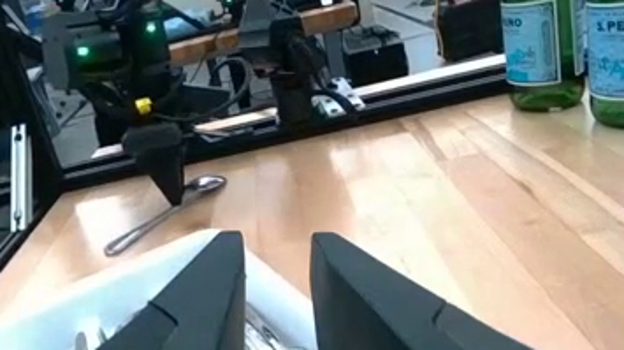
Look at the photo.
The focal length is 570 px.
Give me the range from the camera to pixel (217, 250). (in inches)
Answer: Estimated at 3.7 in.
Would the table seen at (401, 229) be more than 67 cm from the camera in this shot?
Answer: no
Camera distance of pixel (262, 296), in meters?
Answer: Roughly 0.373 m.
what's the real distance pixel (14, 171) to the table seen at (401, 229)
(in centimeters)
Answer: roughly 51.1 cm
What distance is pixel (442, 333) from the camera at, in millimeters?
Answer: It's about 70 mm away.
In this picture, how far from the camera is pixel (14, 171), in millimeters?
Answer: That's 703 mm.
